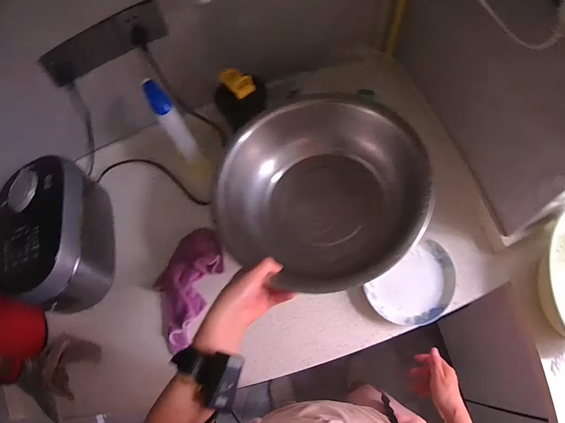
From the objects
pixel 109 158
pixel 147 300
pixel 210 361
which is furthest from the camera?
pixel 109 158

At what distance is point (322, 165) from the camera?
2.007 ft

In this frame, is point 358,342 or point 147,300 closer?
point 358,342

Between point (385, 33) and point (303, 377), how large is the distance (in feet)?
3.812

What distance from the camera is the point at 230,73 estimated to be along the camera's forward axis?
0.567 metres

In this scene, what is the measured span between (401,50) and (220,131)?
45.6 centimetres

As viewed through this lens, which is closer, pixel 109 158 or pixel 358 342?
pixel 358 342

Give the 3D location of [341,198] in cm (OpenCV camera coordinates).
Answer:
(10.2, -2.4, 58.2)

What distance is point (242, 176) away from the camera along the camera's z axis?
554 mm

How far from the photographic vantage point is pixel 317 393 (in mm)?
1163

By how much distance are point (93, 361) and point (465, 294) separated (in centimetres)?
78.8

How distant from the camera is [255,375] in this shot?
0.563 metres

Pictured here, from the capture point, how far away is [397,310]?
573 mm

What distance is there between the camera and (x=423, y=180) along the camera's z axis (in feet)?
1.471

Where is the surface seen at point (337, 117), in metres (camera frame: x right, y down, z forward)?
(0.079, -0.140, 0.481)

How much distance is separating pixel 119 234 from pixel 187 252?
18.7 cm

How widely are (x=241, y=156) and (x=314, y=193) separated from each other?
0.145m

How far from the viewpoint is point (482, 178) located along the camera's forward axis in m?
0.608

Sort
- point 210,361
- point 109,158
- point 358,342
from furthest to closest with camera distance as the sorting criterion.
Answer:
point 109,158
point 358,342
point 210,361

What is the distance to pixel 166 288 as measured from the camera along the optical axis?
2.089ft

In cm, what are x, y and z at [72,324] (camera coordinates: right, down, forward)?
(-47.3, 24.4, 61.0)

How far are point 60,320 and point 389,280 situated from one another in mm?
710
